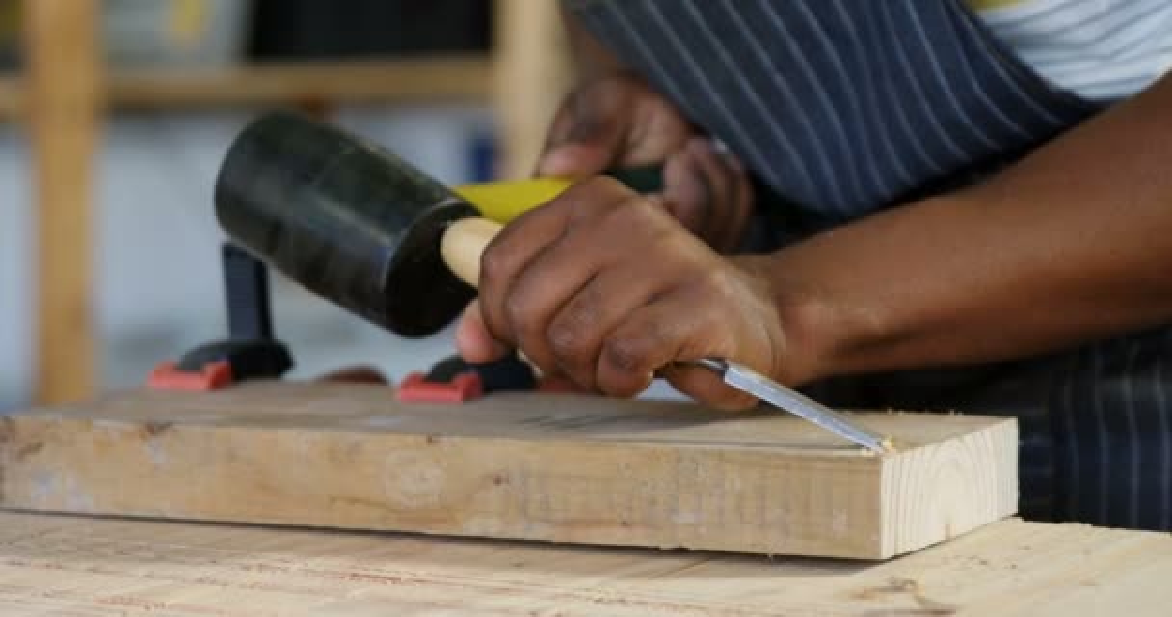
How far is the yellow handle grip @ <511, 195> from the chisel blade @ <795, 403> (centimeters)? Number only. 25
